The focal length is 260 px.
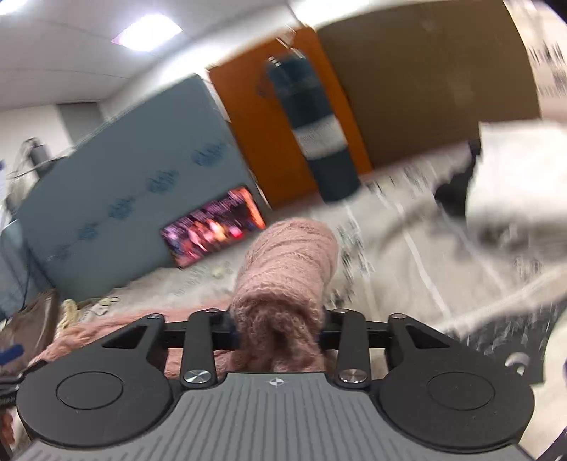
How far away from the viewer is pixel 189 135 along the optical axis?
0.366m

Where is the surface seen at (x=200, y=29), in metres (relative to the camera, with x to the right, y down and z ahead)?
(-1.052, -2.960, 2.813)

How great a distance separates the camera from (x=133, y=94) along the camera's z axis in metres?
3.372

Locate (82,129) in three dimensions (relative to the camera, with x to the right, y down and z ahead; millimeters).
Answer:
(-2770, -1548, 2846)

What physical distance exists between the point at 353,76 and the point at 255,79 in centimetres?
15.5

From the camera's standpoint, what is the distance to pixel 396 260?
180 millimetres

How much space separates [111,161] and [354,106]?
40.3cm

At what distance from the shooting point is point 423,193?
23.9cm

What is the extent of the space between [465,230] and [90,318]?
19.48 inches

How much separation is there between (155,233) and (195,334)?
372mm

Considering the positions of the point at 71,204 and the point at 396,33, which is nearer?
the point at 396,33

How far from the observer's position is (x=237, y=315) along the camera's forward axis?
0.320ft

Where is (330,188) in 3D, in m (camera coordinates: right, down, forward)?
(0.078, -0.067, 0.360)

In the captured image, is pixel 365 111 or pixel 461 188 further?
pixel 365 111

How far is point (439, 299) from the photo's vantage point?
13.2cm

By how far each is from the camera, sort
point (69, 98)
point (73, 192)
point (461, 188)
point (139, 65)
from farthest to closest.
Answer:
point (139, 65) → point (69, 98) → point (73, 192) → point (461, 188)

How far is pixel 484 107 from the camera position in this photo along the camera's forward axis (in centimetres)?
30.8

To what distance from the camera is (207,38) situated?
3082 millimetres

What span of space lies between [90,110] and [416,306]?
459.9 centimetres

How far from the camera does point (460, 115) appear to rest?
0.332 metres

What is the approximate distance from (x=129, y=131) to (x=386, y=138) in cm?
41.6

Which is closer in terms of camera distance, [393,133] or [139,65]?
[393,133]

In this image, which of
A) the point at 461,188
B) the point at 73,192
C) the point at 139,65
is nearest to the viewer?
the point at 461,188
